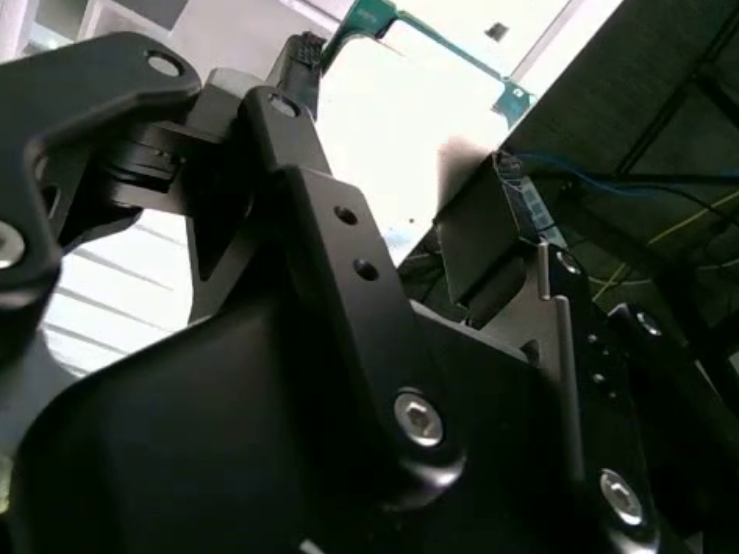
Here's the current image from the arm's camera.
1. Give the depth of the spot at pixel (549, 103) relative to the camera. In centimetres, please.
119.5
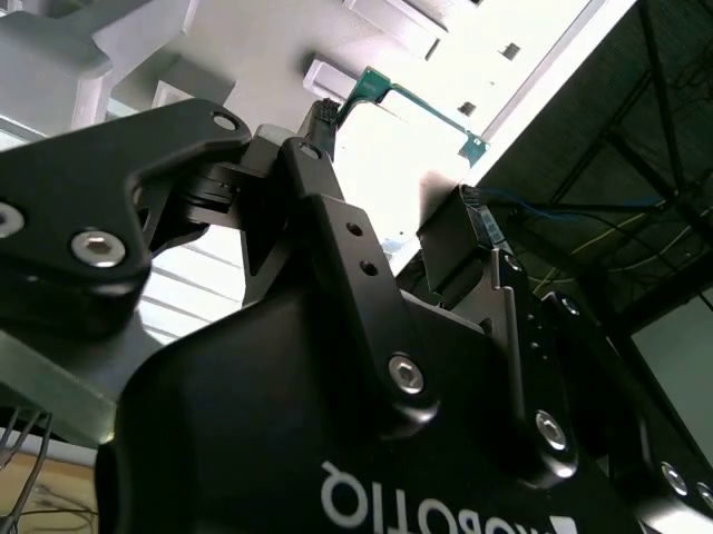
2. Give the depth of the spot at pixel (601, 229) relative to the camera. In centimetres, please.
135.4
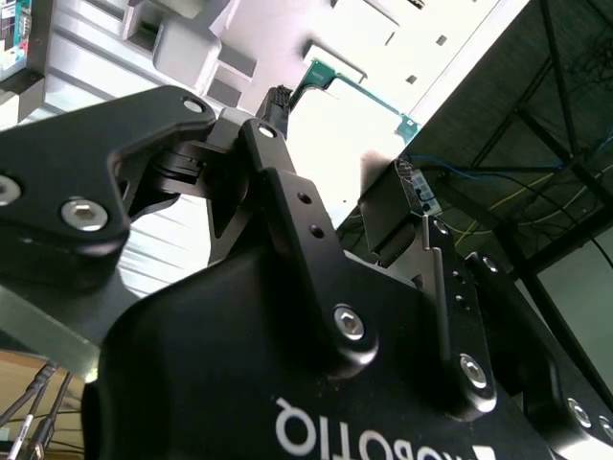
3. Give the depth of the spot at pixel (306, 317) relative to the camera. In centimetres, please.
6.8
